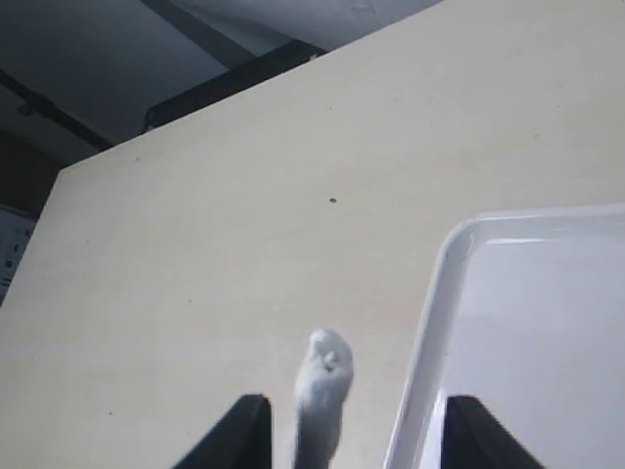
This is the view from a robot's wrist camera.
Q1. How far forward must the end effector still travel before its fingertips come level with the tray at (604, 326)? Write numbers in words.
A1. nineteen centimetres

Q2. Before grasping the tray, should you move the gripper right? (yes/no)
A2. yes

